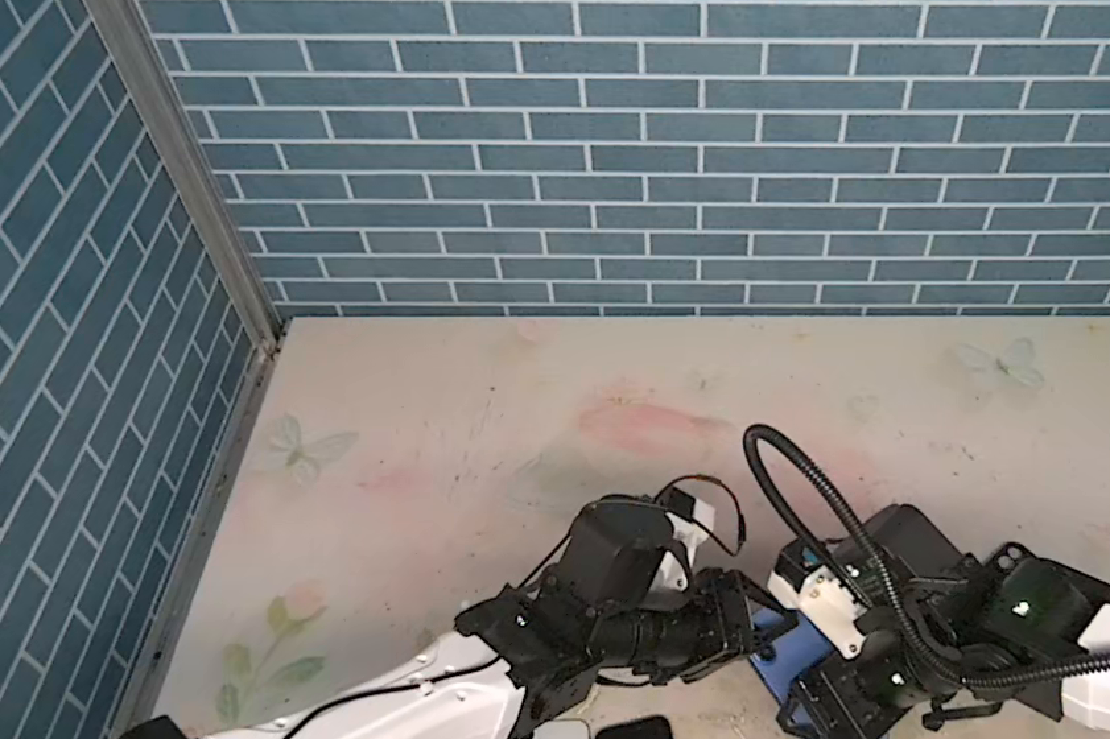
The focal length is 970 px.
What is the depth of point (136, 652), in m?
0.996
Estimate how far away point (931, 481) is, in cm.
109.6
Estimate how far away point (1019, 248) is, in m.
1.188
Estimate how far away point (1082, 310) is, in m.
1.270
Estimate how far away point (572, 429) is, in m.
1.140
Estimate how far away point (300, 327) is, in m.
1.245
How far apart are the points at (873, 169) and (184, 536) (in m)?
0.877
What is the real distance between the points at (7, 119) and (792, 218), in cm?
76.6
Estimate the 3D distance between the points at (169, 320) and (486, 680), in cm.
71.7
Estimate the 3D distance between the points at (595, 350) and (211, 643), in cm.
55.3
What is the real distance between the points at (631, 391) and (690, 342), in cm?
12.1
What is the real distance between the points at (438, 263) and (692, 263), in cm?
31.3
